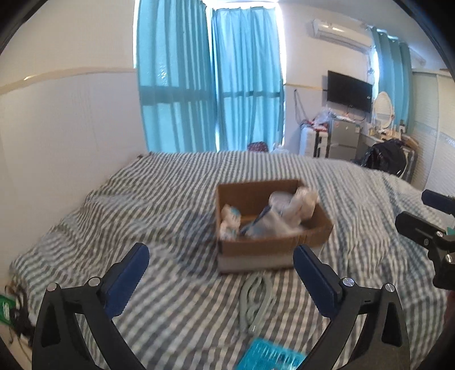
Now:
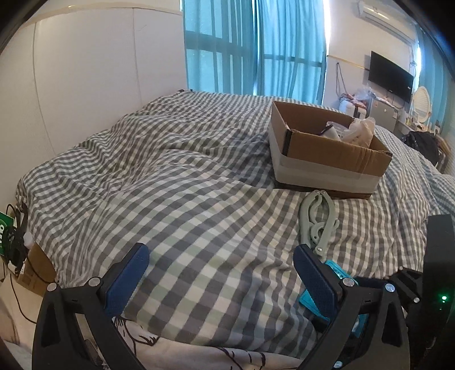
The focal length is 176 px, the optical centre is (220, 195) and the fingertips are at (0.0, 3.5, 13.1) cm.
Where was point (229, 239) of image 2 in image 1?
[177, 336]
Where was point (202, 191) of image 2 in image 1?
[156, 299]
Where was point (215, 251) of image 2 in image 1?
[166, 347]
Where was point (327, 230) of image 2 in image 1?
[261, 311]
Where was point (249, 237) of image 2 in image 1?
[193, 328]
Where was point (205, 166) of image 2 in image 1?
[160, 263]
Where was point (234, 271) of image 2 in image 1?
[179, 357]
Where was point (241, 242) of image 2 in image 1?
[186, 335]
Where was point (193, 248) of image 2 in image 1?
[153, 347]
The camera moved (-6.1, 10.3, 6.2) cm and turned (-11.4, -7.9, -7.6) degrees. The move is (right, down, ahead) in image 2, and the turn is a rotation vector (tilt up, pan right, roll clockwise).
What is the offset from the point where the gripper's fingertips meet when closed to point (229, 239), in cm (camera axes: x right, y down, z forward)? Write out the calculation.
Same point in image 1: (177, 336)
Lens distortion: too large to triangulate
Depth: about 14.8 cm
Right of the camera: about 0.8 cm
Down from the camera: about 3.9 cm
From the fingertips = (right, down, depth) - fingertips = (0.8, 3.9, 14.8) - (0.0, 3.5, 13.1) = (0.8, 0.4, 1.7) cm
If I closed now, would that point be between the fingertips? no
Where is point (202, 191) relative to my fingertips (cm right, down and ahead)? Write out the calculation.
Same point in image 1: (156, 299)
Lens distortion: too large to triangulate
Depth: about 19.4 cm
Right of the camera = (x - centre x) * depth / focal length = (202 - 220) * 19.4 / 176 = -2.0 cm
Down from the camera = (y - centre y) * depth / focal length = (191 - 195) * 19.4 / 176 = -0.4 cm
From the fingertips = (right, down, depth) - fingertips = (-2.0, -0.4, 19.4) - (0.0, 3.5, 13.1) = (-2.0, -3.9, 6.3) cm
If I closed now, would that point be between the fingertips? no
